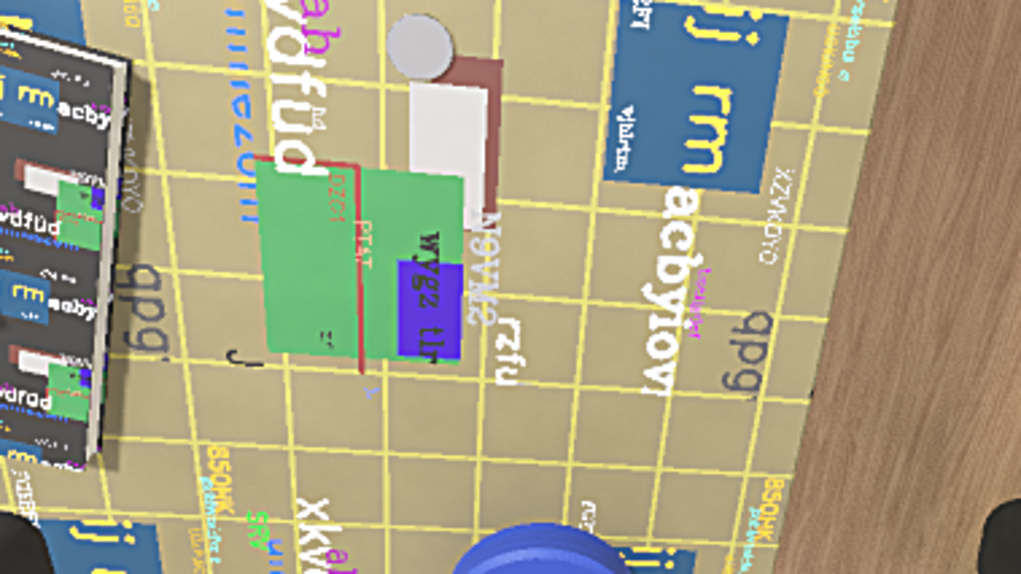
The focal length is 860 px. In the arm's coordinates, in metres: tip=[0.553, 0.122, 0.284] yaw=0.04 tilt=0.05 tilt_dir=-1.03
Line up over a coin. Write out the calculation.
Coin: pixel (418, 47)
Where the gripper would land: (569, 80)
Gap right in the picture ≈ -0.054 m
Gap up in the picture ≈ 0.013 m
Picture right, in the arm's axes = (cos(yaw), sin(yaw)) = (cos(0.04), sin(0.04)) = (0.999, 0.040)
Picture up, in the arm's axes = (-sin(yaw), cos(yaw)) = (-0.040, 0.999)
Move = gap right × picture right + gap up × picture up = -0.054 × (0.999, 0.040) + 0.013 × (-0.040, 0.999) = (-0.054, 0.011) m
Target = tip + move = (0.553, 0.122) + (-0.054, 0.011) = (0.499, 0.133) m
Length of the move = √((-0.054)² + 0.011²) = 0.055 m
Lined up already (within 0.02 m)? 0.055 ≥ 0.02, so no
